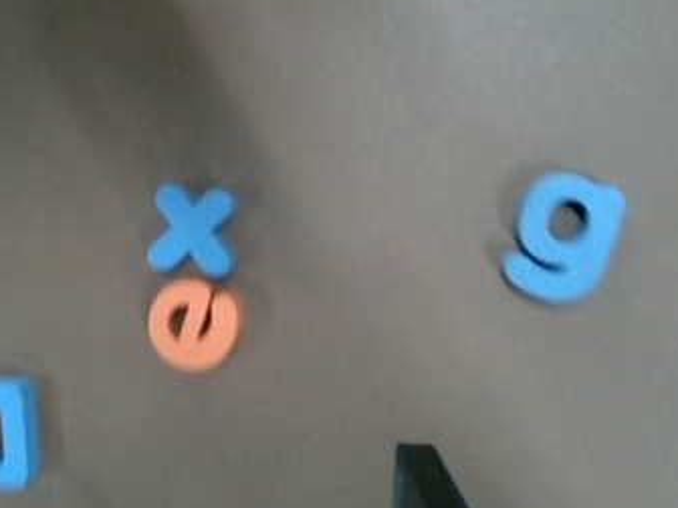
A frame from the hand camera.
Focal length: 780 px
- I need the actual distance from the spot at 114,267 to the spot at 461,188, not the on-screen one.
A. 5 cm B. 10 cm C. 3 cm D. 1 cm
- B
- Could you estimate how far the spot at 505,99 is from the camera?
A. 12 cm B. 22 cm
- B
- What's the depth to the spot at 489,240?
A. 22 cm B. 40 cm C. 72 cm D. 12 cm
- A
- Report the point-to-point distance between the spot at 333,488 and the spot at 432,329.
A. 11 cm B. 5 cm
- B
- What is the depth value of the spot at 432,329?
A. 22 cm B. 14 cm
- A
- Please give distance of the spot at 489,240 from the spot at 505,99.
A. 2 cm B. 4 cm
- B
